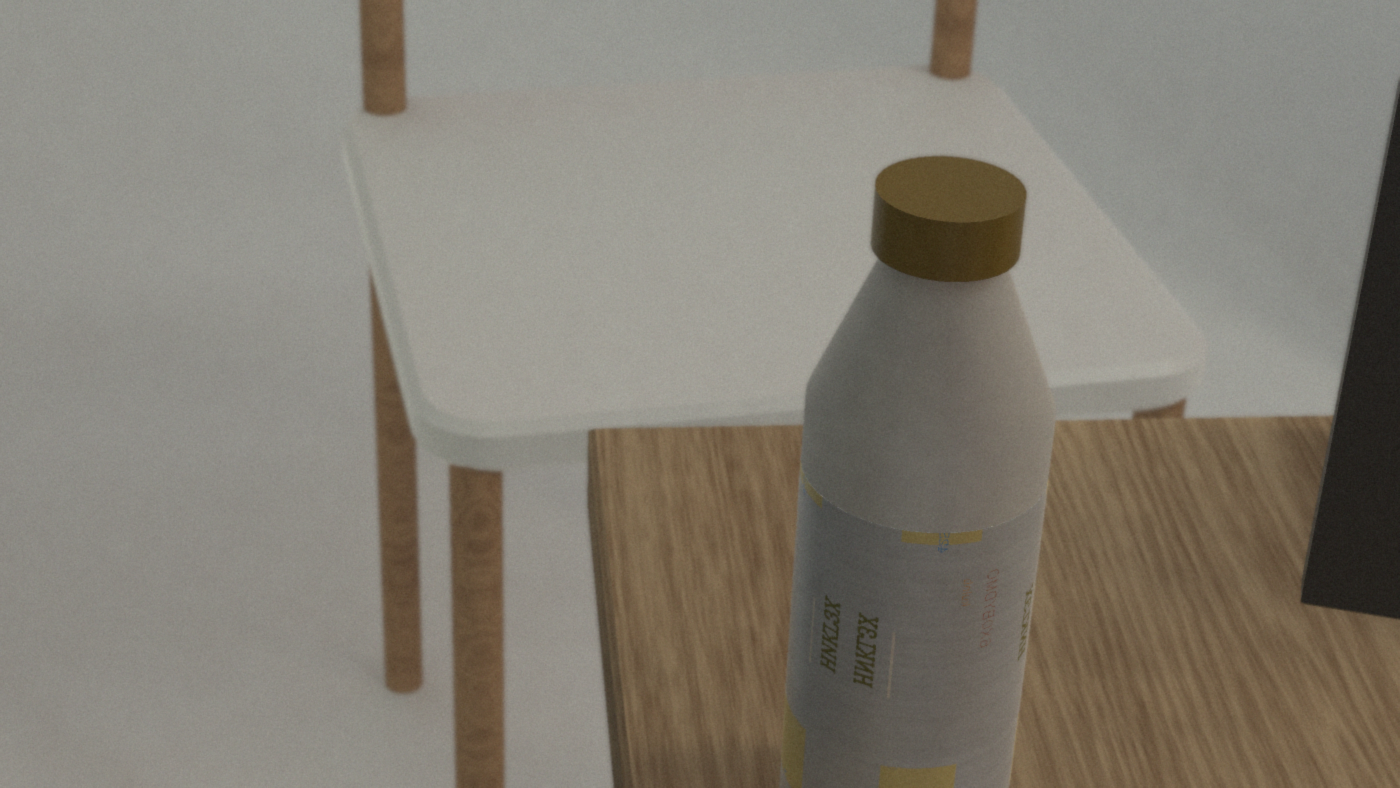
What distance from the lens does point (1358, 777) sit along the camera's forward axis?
581 mm

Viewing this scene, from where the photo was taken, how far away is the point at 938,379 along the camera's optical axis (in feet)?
1.586

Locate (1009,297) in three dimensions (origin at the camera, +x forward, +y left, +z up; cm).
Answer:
(48.8, -6.2, 1.9)

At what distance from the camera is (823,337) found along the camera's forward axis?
4.369 feet

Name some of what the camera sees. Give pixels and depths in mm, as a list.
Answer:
- bottle (920, 499): 490 mm

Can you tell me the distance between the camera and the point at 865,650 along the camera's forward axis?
51.2cm

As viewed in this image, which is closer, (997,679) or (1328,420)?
(997,679)

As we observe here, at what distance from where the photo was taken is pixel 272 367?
219.3 centimetres

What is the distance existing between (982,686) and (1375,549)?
9.8 centimetres

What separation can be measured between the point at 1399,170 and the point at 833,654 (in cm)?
16.4

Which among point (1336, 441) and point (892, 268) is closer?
point (1336, 441)

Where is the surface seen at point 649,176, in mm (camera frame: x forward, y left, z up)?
(1497, 31, 133)

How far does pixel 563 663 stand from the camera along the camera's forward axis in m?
1.832

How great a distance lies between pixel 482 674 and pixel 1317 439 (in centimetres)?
69.2

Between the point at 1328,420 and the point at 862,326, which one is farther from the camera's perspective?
the point at 1328,420

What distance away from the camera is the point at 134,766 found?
5.621 feet

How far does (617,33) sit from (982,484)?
96.18 inches

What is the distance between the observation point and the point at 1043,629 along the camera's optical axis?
24.74 inches
